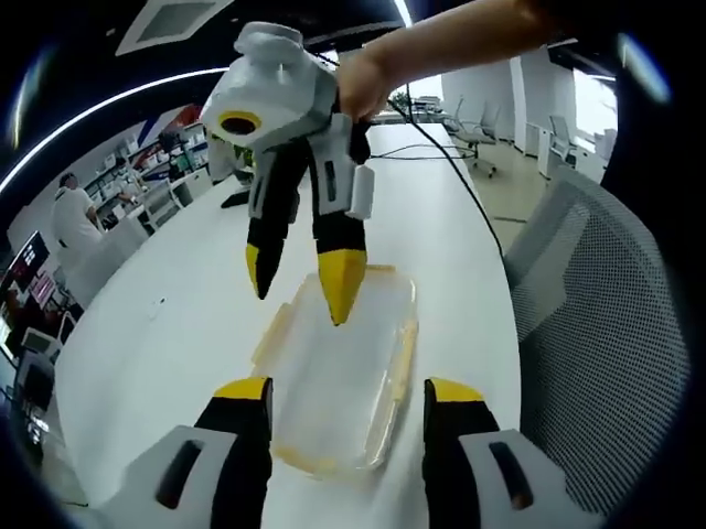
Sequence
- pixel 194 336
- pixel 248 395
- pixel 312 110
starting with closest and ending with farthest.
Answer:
pixel 248 395
pixel 312 110
pixel 194 336

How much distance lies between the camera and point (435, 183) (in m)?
0.529

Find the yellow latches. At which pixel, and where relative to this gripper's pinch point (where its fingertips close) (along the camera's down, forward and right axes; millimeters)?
[399, 358], offset (36, 96, 53)

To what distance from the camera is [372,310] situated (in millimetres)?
273

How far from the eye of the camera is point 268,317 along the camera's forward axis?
0.289 m

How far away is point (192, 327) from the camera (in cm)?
29.5

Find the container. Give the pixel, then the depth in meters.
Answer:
(340,375), 0.217 meters

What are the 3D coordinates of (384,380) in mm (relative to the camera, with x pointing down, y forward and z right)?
(104, 205, 34)

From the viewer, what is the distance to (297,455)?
0.156 metres

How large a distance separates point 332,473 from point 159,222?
3340 millimetres

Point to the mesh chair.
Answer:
[601, 353]

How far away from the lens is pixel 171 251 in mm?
533

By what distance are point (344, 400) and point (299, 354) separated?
0.075 metres

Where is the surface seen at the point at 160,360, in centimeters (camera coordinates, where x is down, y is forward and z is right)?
(13.6, 25.2, -29.0)

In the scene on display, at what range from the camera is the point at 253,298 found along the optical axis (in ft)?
1.061

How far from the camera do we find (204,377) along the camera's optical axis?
0.228m

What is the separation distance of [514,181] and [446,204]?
2.933 metres

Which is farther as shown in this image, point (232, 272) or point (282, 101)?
point (232, 272)

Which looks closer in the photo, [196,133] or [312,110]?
[312,110]

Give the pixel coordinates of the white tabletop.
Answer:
(166, 331)

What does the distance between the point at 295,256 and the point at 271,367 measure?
0.201 meters
